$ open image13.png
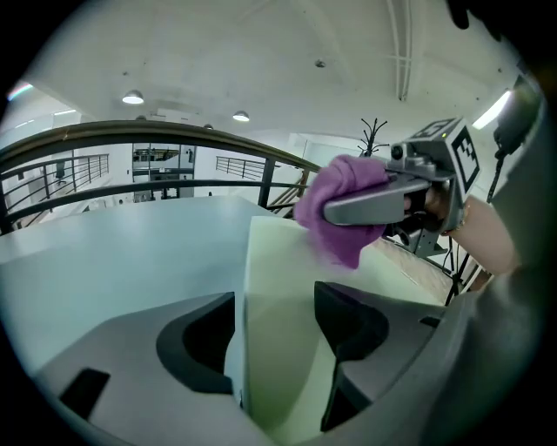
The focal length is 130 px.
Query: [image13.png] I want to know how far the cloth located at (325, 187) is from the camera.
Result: The camera's distance to the cloth located at (325, 187) comes out to 4.9 in.
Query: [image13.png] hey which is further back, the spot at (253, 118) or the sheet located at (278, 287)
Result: As for the spot at (253, 118) and the sheet located at (278, 287), the farther away is the spot at (253, 118).
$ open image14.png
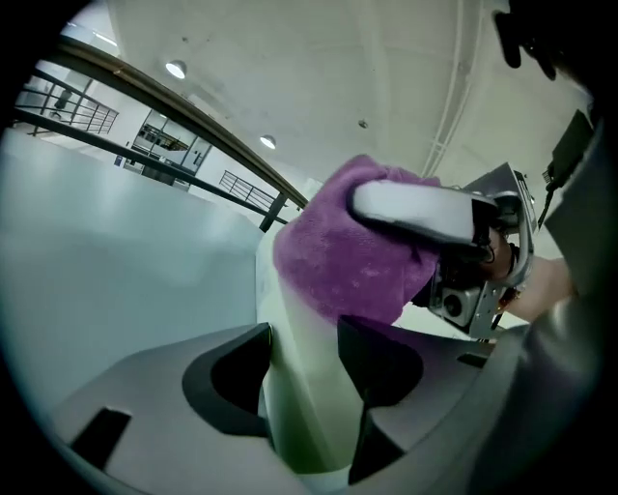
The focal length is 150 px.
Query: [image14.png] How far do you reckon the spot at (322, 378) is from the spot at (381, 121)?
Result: A straight line from the spot at (322, 378) to the spot at (381, 121) would be 142.5 in long.
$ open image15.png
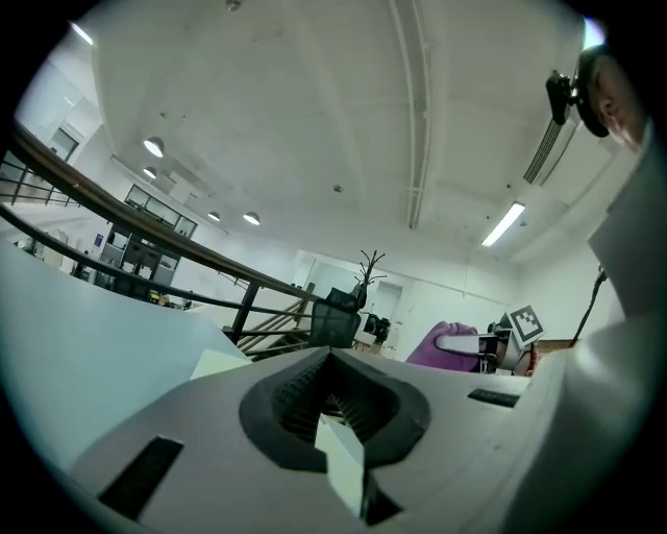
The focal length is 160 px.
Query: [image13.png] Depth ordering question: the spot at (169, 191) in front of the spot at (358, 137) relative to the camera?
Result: no
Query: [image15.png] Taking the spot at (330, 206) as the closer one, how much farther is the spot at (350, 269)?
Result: Seen from the camera, the spot at (350, 269) lies further off than the spot at (330, 206) by about 44.9 in.
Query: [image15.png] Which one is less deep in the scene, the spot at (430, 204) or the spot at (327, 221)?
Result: Comparing the spot at (430, 204) with the spot at (327, 221), the nearer to the camera is the spot at (430, 204).
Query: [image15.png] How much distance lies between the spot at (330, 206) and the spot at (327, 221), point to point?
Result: The Euclidean distance from the spot at (330, 206) to the spot at (327, 221) measures 15.9 in.
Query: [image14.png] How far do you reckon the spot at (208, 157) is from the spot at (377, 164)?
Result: Going straight from the spot at (208, 157) to the spot at (377, 164) covers 301.2 in.
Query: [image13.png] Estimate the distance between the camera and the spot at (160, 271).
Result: The distance between the lens and the spot at (160, 271) is 5.8 in.
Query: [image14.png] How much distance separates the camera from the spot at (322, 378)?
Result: The spot at (322, 378) appears at a camera distance of 3.0 in.
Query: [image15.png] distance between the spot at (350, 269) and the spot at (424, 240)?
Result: The distance from the spot at (350, 269) to the spot at (424, 240) is 99.1 in.
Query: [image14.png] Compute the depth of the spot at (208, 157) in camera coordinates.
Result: The z-distance from the camera to the spot at (208, 157) is 196.9 in.
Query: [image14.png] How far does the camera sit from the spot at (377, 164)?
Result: The distance from the camera to the spot at (377, 164) is 3.6 in.
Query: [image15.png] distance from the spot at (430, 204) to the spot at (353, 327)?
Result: The spot at (430, 204) and the spot at (353, 327) are 108.4 in apart.
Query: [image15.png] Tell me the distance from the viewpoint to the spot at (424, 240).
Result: The range from the camera to the spot at (424, 240) is 132.4 in.
